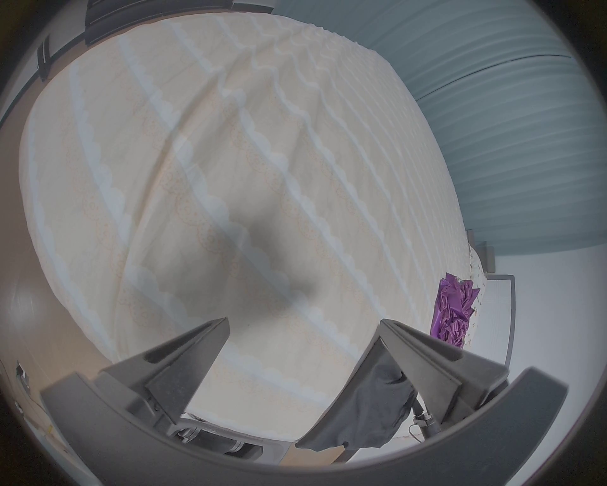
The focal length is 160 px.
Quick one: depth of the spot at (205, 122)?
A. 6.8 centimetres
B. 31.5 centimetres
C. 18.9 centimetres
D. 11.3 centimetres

D.

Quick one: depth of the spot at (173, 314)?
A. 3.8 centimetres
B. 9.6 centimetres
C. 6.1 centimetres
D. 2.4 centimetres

B.

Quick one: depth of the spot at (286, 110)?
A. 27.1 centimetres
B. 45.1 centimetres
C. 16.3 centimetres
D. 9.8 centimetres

C.

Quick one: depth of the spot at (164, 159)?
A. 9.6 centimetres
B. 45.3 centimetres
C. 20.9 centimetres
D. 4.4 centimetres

A.

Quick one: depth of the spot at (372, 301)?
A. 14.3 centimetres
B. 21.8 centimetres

B.

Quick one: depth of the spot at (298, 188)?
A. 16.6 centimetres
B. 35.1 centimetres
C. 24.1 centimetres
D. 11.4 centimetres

A.

